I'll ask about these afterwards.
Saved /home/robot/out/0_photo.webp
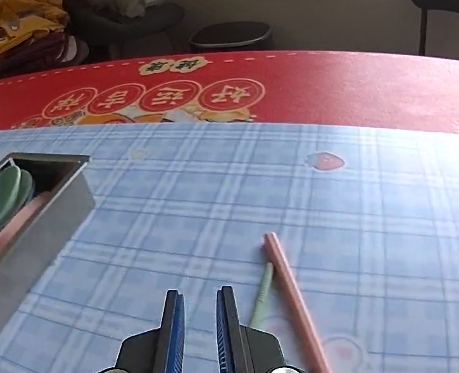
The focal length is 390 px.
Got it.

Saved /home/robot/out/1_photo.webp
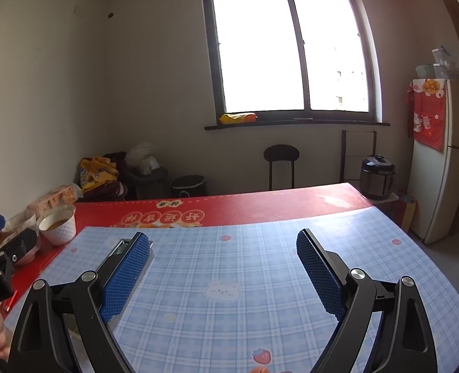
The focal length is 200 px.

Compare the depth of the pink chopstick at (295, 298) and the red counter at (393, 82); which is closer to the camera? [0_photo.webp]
pink chopstick
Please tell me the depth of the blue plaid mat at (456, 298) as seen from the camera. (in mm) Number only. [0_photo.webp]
184
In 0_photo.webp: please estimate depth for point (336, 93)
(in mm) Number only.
389
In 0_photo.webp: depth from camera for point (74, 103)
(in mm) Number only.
467
